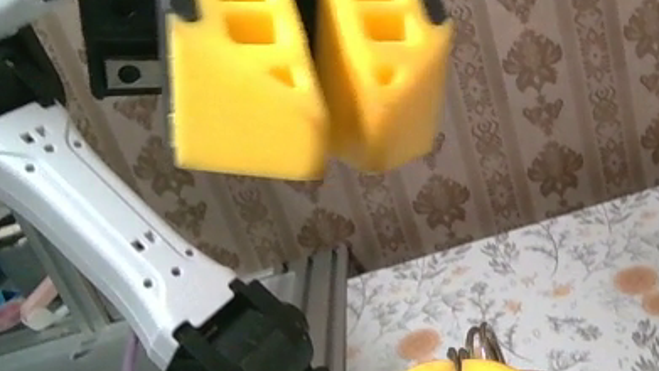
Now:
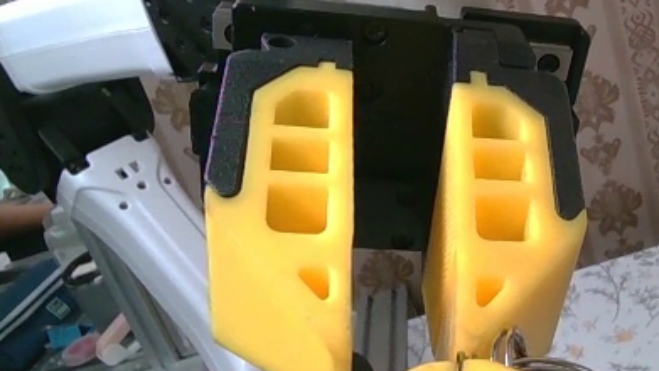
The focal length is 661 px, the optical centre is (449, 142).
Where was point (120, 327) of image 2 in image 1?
[46, 292]
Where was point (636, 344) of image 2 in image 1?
[573, 298]
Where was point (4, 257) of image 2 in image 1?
out of view
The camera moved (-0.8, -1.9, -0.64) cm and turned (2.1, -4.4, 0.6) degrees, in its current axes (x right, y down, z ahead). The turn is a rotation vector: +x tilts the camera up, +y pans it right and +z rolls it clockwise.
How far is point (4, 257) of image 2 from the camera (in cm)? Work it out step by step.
Match in image 1: out of view, so can't triangulate
Depth ~ 113.7 cm
